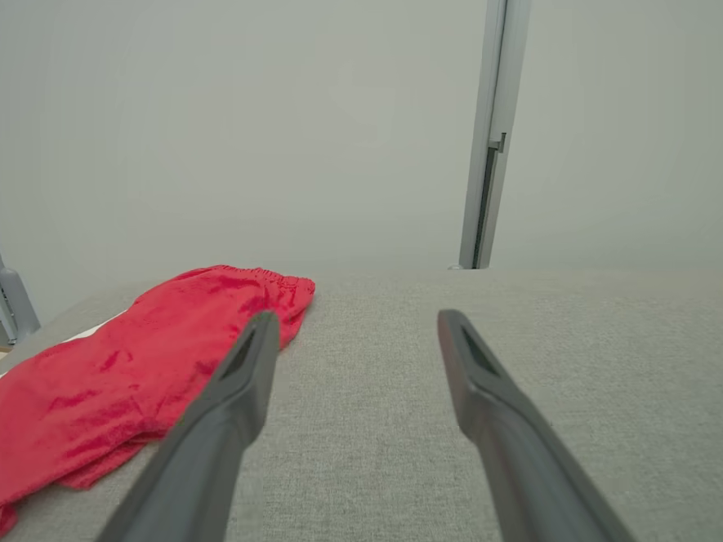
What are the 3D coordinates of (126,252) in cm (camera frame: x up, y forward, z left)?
(3.8, 83.6, 48.8)

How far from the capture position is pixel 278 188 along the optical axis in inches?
30.91

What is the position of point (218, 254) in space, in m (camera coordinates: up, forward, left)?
(0.034, 0.834, 0.294)

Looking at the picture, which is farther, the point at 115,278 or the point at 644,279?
the point at 115,278

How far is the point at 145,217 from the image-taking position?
2.643ft

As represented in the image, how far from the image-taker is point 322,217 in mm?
807

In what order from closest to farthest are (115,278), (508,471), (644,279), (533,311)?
(508,471), (533,311), (644,279), (115,278)

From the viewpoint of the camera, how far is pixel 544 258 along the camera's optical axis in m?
0.826

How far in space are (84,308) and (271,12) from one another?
0.538 m

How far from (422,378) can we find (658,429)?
15.6 cm

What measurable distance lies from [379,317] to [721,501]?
0.270 metres

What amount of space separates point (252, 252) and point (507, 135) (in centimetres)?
54.2

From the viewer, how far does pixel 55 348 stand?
32.1cm

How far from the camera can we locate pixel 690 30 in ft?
2.151

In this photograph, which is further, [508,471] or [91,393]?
[91,393]

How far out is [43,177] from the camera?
77.1 centimetres

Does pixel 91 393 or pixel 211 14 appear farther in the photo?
pixel 211 14

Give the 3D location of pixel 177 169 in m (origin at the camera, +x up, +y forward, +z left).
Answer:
(0.191, 0.767, 0.345)

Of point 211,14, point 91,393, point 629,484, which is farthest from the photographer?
point 211,14

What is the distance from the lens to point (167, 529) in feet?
0.176

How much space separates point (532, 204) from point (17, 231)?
103.8 centimetres

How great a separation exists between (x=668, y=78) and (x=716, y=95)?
3.99 inches

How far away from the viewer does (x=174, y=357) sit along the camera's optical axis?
290 millimetres
